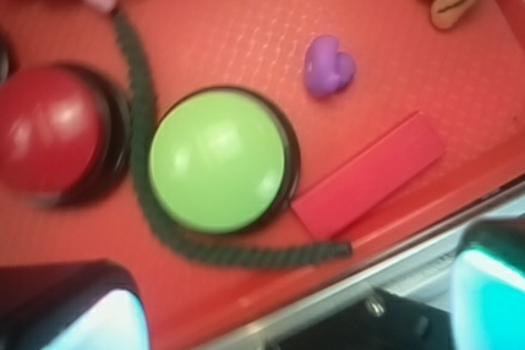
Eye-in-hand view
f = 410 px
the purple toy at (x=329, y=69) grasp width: 1.1 inches
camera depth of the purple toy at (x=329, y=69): 8.6 inches
